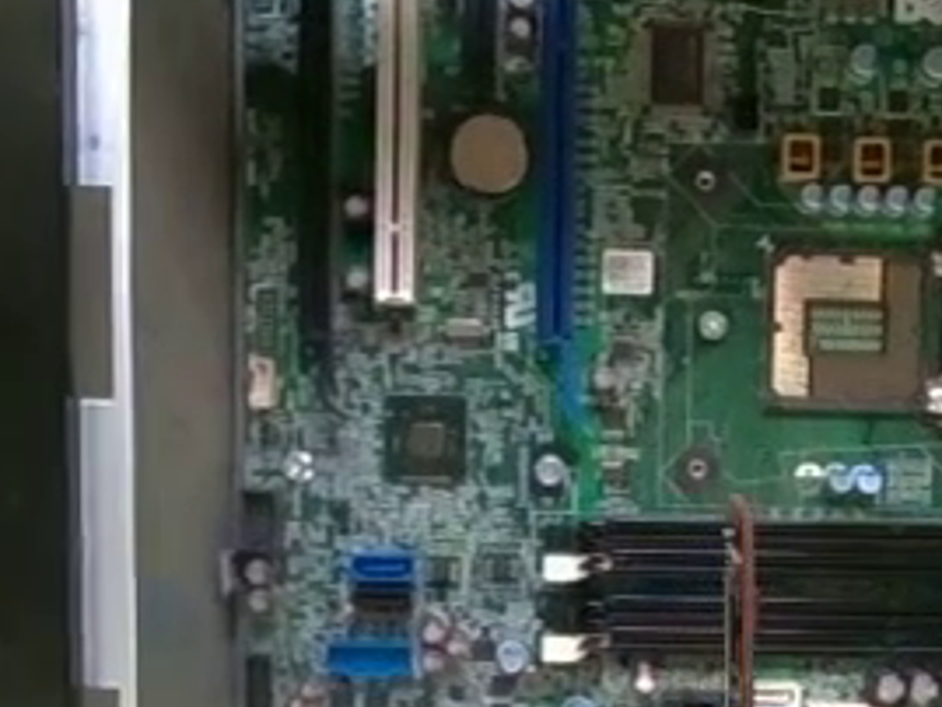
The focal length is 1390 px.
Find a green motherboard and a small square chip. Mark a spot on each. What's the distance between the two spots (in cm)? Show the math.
Green motherboard: at (698, 138), depth: about 36.0 cm
Small square chip: at (425, 425), depth: about 36.3 cm
Difference in the image plane: about 10.3 cm
Depth difference = 36.3 - 36.0 = 0.3 cm
Total distance = sqrt(difference in the image plane^2 + depth difference^2) = sqrt(10.3^2 + 0.3^2) = 10.3 cm
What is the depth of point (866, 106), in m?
0.361
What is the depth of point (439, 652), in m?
0.366
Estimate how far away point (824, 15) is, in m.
0.358
